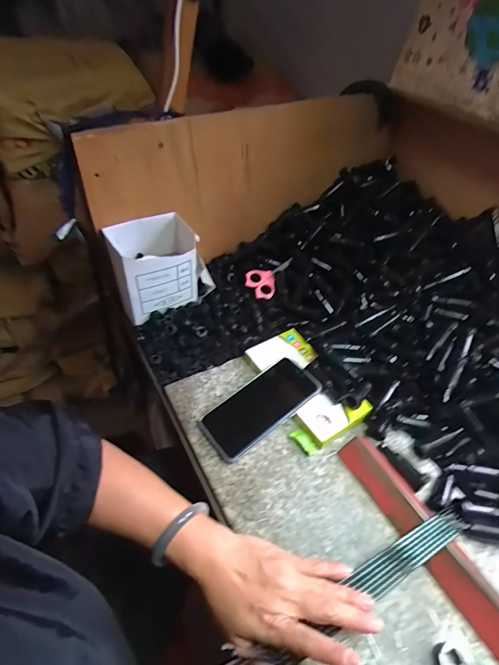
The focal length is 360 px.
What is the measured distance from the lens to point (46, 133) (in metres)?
0.82

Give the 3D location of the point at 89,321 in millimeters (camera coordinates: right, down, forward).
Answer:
(-490, -34, 1116)

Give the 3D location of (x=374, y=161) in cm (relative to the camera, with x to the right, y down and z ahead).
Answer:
(26.9, -36.8, 78.4)

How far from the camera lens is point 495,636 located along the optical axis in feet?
1.13

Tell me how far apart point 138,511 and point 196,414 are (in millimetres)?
155

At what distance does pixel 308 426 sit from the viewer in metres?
0.47

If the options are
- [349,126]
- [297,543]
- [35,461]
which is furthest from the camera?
[349,126]

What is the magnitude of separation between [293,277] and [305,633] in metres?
0.51

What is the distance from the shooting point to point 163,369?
572 mm

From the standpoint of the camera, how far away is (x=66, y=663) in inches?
10.04

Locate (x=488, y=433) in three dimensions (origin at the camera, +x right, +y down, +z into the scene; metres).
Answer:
(0.300, 0.127, 0.458)

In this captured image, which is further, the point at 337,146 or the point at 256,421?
the point at 337,146

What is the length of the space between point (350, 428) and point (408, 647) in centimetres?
22.1

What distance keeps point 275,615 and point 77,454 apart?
23.5cm

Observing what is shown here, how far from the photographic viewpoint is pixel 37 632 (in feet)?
0.82

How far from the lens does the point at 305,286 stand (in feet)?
2.14

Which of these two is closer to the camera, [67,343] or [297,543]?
[297,543]

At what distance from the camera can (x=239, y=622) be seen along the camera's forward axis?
32.3cm

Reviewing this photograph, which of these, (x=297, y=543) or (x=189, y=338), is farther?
(x=189, y=338)

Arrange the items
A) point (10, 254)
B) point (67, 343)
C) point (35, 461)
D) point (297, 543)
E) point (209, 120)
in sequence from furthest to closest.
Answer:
point (67, 343), point (10, 254), point (209, 120), point (297, 543), point (35, 461)

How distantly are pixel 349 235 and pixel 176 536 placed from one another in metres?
0.57

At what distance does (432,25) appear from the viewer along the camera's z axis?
54.6cm

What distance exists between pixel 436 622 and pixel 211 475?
26.6cm
